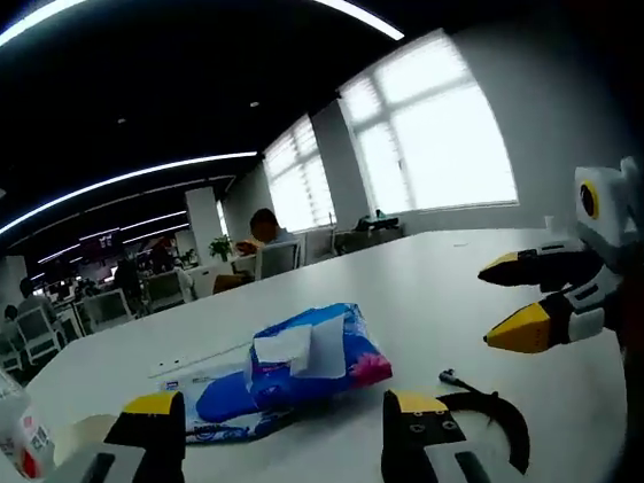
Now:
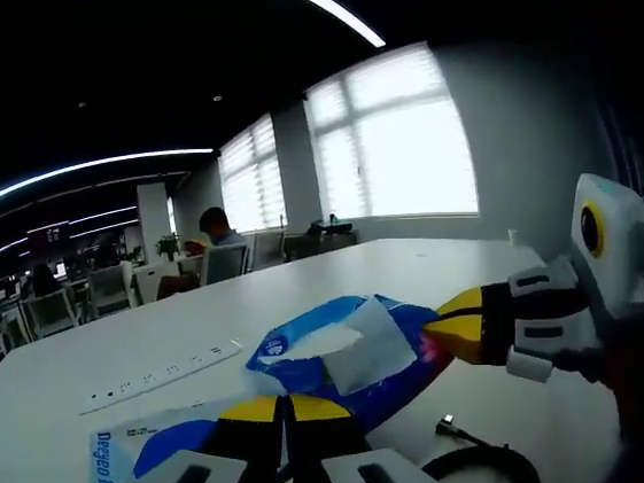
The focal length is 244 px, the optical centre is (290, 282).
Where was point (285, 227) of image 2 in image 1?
[334, 225]
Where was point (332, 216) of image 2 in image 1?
[378, 211]
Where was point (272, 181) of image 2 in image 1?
[318, 180]
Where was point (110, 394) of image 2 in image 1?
[176, 361]
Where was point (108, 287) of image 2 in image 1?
[163, 288]
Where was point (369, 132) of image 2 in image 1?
[404, 125]
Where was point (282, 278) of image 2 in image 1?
[331, 271]
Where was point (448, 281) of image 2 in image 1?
[478, 266]
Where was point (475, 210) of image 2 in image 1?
[514, 198]
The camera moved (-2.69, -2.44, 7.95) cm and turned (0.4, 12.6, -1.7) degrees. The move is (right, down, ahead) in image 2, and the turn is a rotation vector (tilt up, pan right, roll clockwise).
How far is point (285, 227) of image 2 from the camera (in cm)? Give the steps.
Match in image 1: (334, 225)
Lens distortion: small
With the camera's turn undone = (334, 225) rotated by (-0.4, -12.6, 1.7) degrees = (281, 228)
Shift in x = 281 - 285 = -4 px, too small to triangulate
Depth by eye ≈ 350.7 cm
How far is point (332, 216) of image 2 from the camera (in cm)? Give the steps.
Match in image 1: (378, 211)
Lens distortion: too large to triangulate
Depth by eye ≈ 239.0 cm
